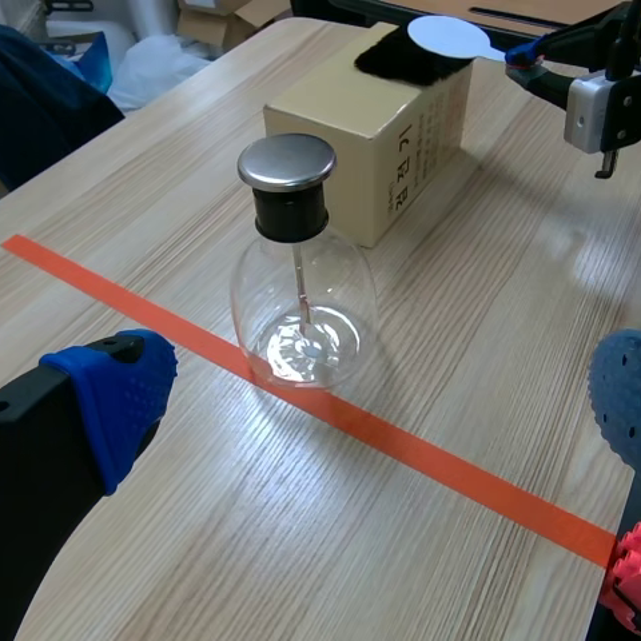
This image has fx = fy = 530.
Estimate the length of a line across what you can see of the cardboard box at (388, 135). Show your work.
Real size ≈ 13.6 cm
Edges: (314, 69), (432, 174)
Apparent size = sqrt((432 - 314)^2 + (174 - 69)^2) = 158 px
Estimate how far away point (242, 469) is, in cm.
32.2
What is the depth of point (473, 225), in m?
0.449
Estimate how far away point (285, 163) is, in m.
0.257
